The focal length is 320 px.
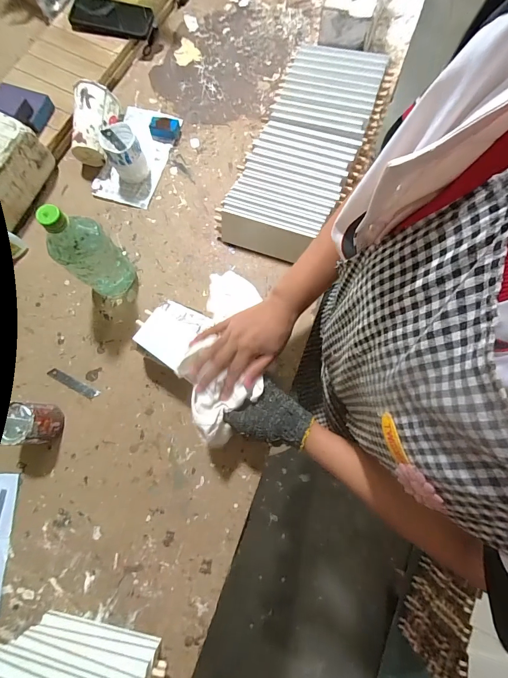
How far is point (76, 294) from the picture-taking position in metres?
0.61

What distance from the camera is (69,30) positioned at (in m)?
0.74

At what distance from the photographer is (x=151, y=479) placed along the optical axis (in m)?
0.52

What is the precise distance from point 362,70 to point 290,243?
398 millimetres

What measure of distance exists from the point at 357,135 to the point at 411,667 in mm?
1582

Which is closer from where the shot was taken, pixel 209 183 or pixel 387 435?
pixel 387 435

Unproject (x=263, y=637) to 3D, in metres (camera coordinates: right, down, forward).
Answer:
(0.031, 1.011, 1.086)

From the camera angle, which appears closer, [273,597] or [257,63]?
[257,63]

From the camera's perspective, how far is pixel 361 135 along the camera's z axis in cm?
58.6

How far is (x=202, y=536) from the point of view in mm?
497

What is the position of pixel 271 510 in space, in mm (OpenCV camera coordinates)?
(67, 672, 1258)

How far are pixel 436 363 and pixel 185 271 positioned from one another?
1.607ft

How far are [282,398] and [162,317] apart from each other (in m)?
0.23

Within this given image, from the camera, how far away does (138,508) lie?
509 mm

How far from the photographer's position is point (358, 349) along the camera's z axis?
11.88 inches

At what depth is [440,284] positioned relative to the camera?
0.21m

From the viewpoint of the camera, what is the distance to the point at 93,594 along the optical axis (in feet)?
1.57

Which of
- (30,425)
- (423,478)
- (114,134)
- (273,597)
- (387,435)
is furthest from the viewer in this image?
(273,597)

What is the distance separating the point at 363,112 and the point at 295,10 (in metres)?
0.43

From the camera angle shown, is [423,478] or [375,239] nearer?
[423,478]

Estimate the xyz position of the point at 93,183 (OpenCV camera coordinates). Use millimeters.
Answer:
(-331, -322, 661)

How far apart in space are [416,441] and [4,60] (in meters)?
1.15

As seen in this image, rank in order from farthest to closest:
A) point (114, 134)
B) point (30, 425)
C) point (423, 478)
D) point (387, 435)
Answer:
1. point (114, 134)
2. point (30, 425)
3. point (387, 435)
4. point (423, 478)
